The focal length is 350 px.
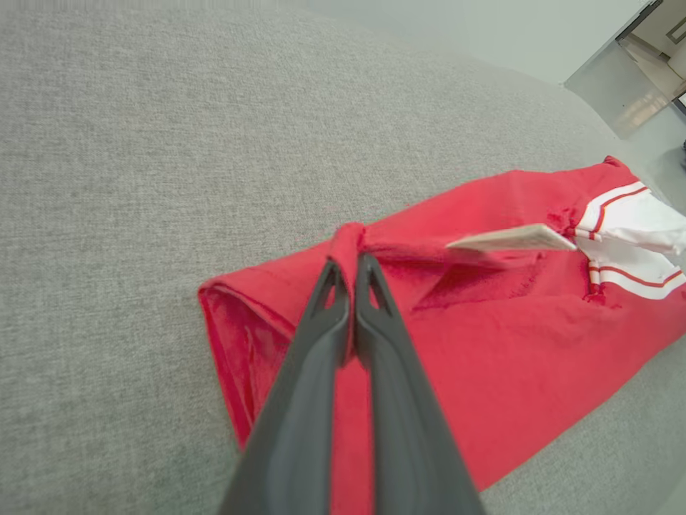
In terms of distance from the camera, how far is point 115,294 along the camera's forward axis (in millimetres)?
132

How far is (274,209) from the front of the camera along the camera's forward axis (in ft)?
0.583

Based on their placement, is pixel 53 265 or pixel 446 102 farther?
pixel 446 102

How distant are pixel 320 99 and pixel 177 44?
3.72 inches

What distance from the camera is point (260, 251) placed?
16.4 centimetres

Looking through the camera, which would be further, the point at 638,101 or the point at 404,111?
the point at 638,101

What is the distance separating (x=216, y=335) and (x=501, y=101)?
0.386m

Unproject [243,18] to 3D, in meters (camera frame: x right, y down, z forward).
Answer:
(-0.075, -0.181, 0.254)

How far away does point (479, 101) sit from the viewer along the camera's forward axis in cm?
34.8

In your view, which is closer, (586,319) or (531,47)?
(586,319)

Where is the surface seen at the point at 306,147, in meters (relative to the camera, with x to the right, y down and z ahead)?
(-0.022, -0.066, 0.207)

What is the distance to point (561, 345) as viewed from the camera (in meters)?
0.215

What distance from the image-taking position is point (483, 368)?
0.611 ft

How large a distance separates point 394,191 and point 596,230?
17.8cm

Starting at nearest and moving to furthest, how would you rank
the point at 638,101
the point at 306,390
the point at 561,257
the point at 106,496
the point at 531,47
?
the point at 306,390
the point at 106,496
the point at 561,257
the point at 531,47
the point at 638,101

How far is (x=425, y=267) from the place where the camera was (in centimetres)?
16.8

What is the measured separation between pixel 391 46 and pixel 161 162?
0.913ft

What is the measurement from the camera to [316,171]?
0.662ft

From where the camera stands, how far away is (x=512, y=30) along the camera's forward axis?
0.761 meters

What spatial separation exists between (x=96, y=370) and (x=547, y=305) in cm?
23.7

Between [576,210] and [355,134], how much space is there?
0.199 m

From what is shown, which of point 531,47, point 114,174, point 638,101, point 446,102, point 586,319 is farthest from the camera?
point 638,101

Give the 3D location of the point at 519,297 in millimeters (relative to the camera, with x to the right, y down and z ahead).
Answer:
(111, 25, 218)
